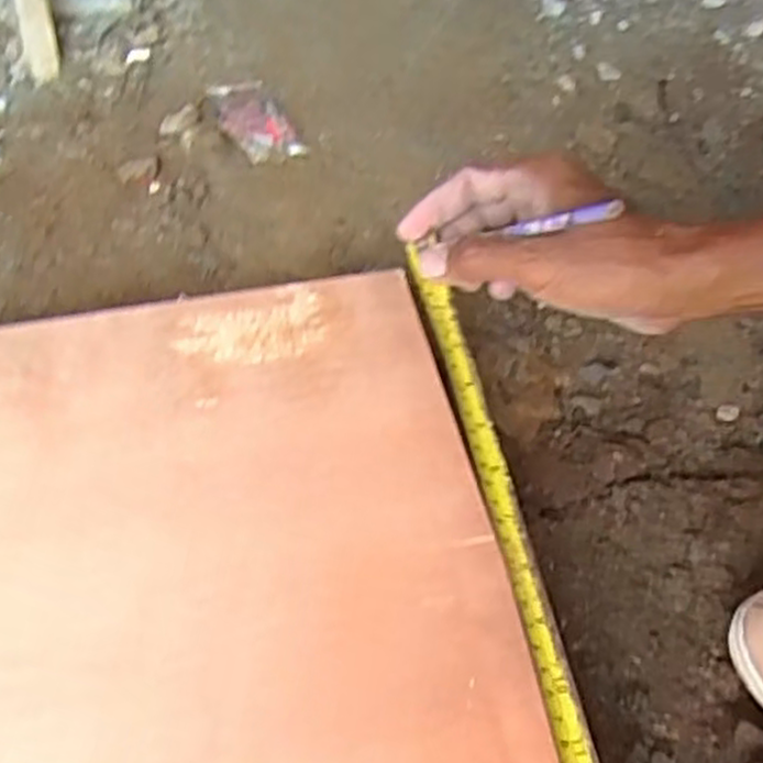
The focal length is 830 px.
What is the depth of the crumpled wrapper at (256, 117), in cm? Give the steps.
Opposite edges: (206, 91), (305, 154)
True span: about 11.1 cm
Span in the image = sqrt((305 - 206)^2 + (154 - 91)^2) = 117 px
Depth = focal length * true span / span in the image = 830 * 11.1 / 117 = 78.7 cm
